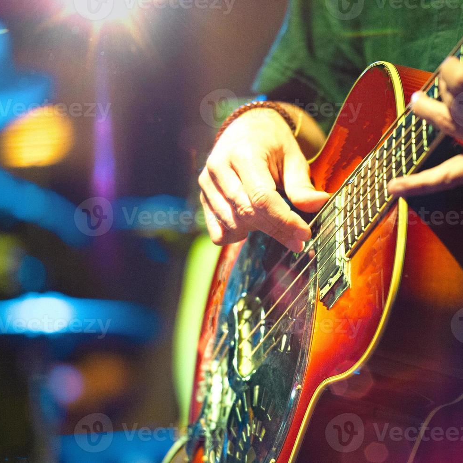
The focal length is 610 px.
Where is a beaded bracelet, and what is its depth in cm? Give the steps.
Location: (255, 107)
Edges: (221, 124), (288, 111)
Span in the image = sqrt((288 - 221)**2 + (124 - 111)**2) = 68 px
Physical span ~ 7.0 cm
Depth = focal length * physical span / span in the image = 610 * 7.0 / 68 = 62.8 cm
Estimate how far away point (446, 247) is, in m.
0.38
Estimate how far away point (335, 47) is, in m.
0.65
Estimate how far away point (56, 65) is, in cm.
89.8
